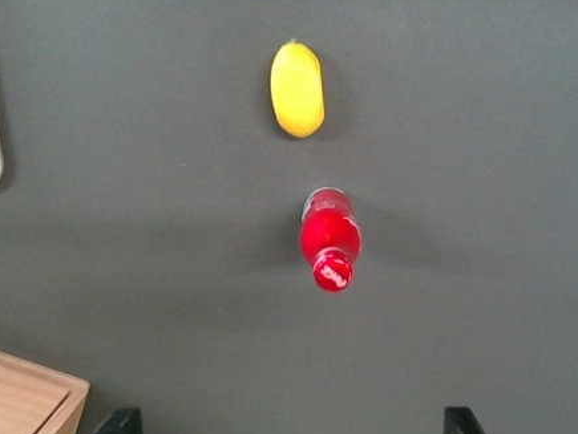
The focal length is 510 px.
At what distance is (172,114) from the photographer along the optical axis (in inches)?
20.10

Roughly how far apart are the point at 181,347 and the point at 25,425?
0.535 ft

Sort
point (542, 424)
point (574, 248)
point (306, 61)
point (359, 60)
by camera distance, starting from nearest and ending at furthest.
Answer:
point (306, 61) → point (359, 60) → point (574, 248) → point (542, 424)

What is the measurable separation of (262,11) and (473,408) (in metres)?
0.485

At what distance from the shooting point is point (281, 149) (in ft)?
1.684

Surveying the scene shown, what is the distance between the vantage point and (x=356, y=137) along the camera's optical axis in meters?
0.508

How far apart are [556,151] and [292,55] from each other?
280mm

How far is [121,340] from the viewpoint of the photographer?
569 millimetres

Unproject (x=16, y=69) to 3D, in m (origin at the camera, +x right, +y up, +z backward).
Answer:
(-0.259, 0.140, -0.508)

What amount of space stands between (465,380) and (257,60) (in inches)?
16.26

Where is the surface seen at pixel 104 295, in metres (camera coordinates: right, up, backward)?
(-0.198, -0.085, -0.557)

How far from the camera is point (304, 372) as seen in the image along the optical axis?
0.569 m

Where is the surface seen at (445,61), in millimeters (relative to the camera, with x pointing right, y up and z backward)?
(150, 148, -488)

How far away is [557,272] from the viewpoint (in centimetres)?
53.0

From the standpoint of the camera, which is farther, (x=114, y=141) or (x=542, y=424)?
(x=542, y=424)

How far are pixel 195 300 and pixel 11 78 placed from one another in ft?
0.923

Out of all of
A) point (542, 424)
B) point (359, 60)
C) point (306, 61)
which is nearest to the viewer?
point (306, 61)

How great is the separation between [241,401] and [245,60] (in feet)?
1.216

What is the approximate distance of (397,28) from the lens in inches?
19.02

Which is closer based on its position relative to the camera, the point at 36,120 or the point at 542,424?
the point at 36,120

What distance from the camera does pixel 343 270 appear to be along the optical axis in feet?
1.144

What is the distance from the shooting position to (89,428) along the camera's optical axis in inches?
23.48
